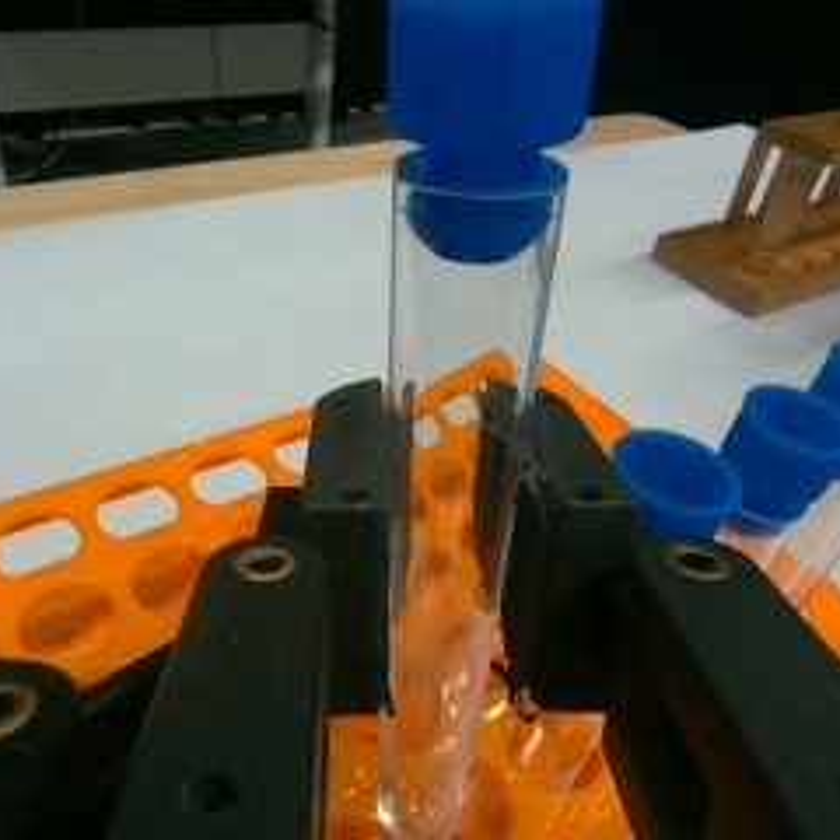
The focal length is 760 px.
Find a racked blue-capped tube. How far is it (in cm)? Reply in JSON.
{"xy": [789, 446], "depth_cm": 10.3}
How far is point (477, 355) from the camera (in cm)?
6.7
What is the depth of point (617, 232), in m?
0.439
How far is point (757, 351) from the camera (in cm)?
35.0
